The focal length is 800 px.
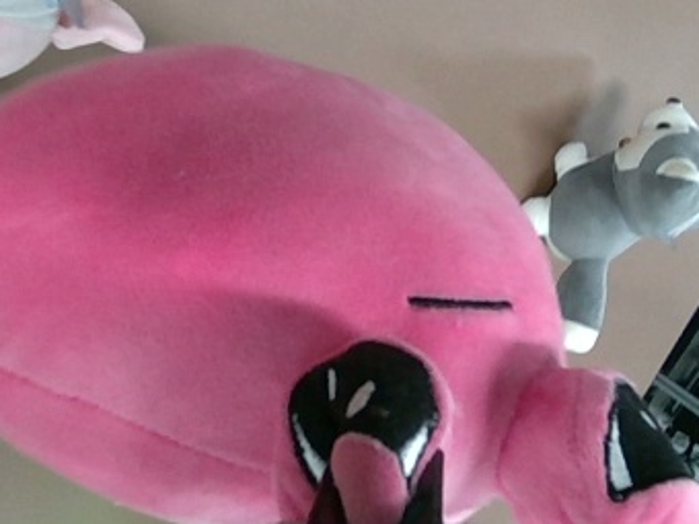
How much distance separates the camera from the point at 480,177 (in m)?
0.232

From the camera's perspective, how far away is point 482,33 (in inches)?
26.34

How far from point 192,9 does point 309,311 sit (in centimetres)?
38.8

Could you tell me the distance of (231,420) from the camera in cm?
18.5

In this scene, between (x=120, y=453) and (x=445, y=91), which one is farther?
(x=445, y=91)

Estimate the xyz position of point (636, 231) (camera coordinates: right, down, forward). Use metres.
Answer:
(0.276, -0.030, 0.742)

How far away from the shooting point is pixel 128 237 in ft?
0.636

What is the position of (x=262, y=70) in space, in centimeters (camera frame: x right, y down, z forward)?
(-2.5, -5.6, 23.3)

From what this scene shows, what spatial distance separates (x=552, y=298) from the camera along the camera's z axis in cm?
22.2

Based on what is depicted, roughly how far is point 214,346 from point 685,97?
0.833 m

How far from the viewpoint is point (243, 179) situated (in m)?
0.201

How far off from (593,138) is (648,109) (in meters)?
0.089

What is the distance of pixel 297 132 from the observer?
0.700 feet

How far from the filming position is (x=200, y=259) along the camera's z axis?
7.56 inches

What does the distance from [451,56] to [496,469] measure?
51.6 cm

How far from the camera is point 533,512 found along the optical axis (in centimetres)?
18.9

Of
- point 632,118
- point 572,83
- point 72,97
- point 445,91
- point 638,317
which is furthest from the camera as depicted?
point 638,317

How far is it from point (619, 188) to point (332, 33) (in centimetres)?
32.1

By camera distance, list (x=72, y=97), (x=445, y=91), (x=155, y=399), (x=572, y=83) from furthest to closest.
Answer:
(x=572, y=83) > (x=445, y=91) > (x=72, y=97) > (x=155, y=399)

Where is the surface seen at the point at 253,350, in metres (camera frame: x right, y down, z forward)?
(-0.021, 0.020, 0.187)

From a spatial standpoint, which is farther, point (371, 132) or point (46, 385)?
point (371, 132)

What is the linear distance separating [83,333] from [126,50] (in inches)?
8.66

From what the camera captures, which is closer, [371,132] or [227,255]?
[227,255]
